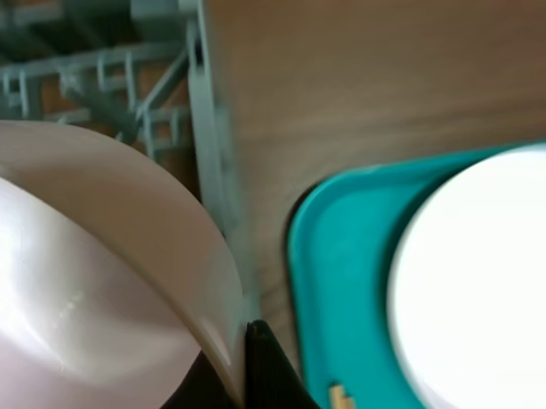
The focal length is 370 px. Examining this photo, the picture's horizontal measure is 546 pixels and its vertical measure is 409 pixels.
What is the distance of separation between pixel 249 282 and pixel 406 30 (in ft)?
0.67

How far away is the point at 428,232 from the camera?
23.8 cm

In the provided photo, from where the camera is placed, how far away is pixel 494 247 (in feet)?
0.81

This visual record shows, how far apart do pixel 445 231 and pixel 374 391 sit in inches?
4.44

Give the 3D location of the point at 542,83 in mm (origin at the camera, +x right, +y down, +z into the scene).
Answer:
(181, -82, 263)

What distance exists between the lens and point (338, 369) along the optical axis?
24.3cm

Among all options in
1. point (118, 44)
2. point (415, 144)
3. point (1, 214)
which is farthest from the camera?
point (415, 144)

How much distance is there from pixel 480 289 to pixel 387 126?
12.0 cm

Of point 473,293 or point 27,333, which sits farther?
point 473,293

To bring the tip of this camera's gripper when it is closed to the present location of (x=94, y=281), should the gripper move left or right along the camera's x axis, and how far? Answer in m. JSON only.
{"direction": "left", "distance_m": 0.049}

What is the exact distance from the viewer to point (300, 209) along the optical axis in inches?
9.45

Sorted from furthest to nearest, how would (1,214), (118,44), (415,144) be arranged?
(415,144) → (118,44) → (1,214)

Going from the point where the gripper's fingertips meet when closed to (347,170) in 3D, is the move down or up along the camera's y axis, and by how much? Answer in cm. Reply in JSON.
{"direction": "up", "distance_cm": 5.7}

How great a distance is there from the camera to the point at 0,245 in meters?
0.11

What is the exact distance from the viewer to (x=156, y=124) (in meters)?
0.24

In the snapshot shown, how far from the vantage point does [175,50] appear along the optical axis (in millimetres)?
234

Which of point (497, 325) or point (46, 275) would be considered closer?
point (46, 275)

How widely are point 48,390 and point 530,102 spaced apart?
12.40 inches

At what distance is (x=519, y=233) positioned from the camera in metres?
0.25

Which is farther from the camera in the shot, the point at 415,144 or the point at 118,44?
the point at 415,144

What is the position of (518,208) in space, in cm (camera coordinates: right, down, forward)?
(15.5, 0.3, 24.6)

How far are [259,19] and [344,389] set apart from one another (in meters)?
0.26

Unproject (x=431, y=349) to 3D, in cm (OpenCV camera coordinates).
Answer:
(9.7, 9.0, 23.5)

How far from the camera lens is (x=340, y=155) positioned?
0.836ft

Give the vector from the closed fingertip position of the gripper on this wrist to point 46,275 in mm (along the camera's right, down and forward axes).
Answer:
(-64, -11, 18)

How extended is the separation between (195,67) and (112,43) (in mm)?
111

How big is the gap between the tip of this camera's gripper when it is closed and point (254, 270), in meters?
0.15
